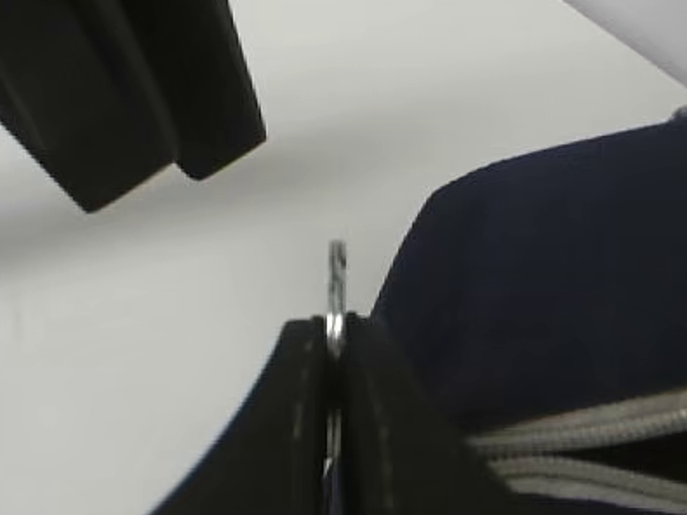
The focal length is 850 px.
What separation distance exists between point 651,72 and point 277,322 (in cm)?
32.1

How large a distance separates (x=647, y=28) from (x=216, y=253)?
13.69 inches

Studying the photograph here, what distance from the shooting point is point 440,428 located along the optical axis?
8.9 cm

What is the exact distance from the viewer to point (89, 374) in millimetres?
417

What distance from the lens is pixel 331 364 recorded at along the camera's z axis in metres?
0.103

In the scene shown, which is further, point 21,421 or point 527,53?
point 527,53

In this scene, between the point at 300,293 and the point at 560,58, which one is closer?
the point at 300,293

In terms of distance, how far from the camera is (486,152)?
0.522 metres

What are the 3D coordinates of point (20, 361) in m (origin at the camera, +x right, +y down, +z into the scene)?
(-0.158, 0.050, 0.425)

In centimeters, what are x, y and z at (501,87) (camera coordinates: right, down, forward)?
(10.7, -11.4, 56.9)

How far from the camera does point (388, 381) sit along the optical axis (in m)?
0.098

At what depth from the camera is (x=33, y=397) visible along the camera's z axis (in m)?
0.409

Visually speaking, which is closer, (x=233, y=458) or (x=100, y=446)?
(x=233, y=458)

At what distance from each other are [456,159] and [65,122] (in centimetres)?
35.2

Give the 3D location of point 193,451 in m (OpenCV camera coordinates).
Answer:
(-0.066, 0.085, 0.384)

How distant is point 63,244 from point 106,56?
312mm

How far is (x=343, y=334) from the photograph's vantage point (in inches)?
4.37

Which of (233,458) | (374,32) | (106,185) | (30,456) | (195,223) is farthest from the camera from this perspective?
(374,32)

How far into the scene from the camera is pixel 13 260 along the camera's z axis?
474mm

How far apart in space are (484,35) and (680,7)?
134 millimetres

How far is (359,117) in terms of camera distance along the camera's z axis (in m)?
0.553

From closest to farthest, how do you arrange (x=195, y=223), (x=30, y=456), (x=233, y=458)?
(x=233, y=458), (x=30, y=456), (x=195, y=223)
